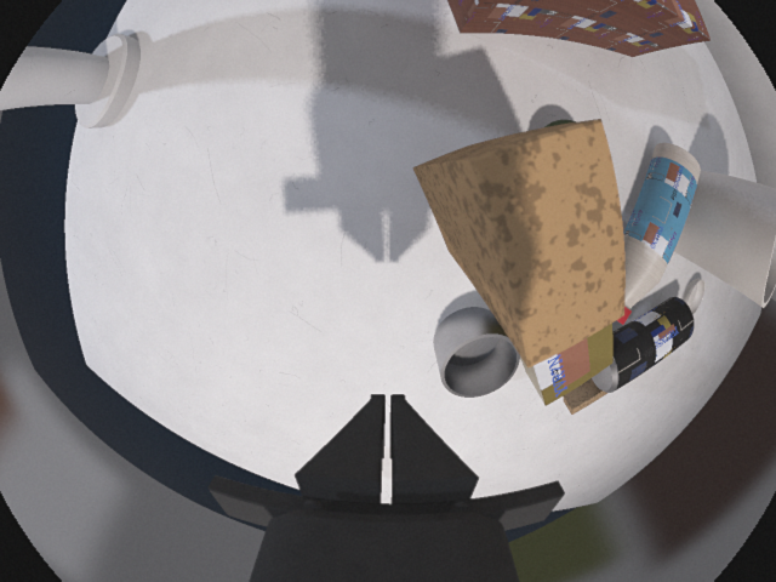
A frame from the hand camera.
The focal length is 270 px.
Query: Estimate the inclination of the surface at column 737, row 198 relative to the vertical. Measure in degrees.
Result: 1°
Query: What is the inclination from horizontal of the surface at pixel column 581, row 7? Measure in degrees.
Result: 90°
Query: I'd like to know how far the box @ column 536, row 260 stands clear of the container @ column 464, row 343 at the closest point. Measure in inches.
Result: 2 inches
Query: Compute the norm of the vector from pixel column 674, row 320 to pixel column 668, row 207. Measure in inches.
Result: 5 inches
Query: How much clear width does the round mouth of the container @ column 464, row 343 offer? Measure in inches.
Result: 2 inches
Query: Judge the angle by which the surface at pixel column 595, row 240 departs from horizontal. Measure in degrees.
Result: 0°
